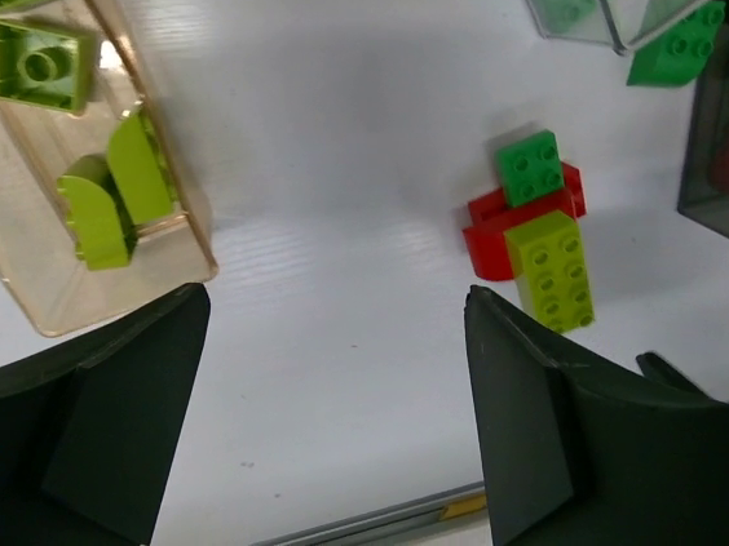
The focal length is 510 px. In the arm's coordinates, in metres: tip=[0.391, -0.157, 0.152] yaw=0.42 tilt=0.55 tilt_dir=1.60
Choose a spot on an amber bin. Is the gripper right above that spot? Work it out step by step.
Amber bin: pixel (10, 251)
Where the gripper would land: (278, 180)
Error right in the picture ≈ -0.138 m
Error up in the picture ≈ -0.029 m
Picture right, in the arm's axes = (cos(yaw), sin(yaw)) = (cos(0.42), sin(0.42)) = (0.913, 0.408)
Picture up, in the arm's axes = (-sin(yaw), cos(yaw)) = (-0.408, 0.913)
Move = error right × picture right + error up × picture up = -0.138 × (0.913, 0.408) + (-0.029) × (-0.408, 0.913) = (-0.114, -0.083) m
Target = tip + move = (0.391, -0.157) + (-0.114, -0.083) = (0.277, -0.240) m
Distance to move = √((-0.114)² + (-0.083)²) = 0.141 m
Lined up (within 0.02 m)? 0.141 ≥ 0.02, so no
